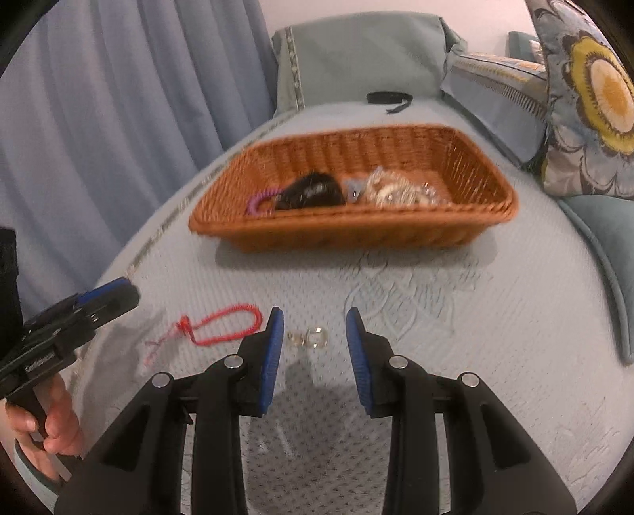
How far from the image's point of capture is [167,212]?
16.42 inches

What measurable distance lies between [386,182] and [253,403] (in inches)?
8.50

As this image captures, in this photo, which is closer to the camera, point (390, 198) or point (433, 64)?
point (390, 198)

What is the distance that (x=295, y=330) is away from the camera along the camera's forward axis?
0.177m

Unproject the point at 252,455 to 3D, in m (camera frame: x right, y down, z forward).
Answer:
(-0.040, 0.126, 0.114)

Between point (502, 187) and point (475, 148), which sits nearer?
point (502, 187)

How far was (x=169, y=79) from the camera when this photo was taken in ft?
1.621

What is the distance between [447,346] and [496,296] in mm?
67

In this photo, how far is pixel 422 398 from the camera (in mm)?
58

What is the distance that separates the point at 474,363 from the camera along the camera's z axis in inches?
5.03

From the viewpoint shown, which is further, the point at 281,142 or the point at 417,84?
the point at 417,84

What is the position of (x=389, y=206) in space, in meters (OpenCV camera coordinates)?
(0.050, -0.035, 0.157)

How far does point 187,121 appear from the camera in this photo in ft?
2.003

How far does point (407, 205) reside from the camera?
154mm

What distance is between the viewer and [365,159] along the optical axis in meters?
0.295

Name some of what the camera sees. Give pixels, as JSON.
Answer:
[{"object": "basket", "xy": [352, 234]}, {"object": "small rings", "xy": [309, 337]}]

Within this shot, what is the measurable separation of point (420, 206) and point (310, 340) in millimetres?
120

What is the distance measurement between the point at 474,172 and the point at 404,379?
222 mm
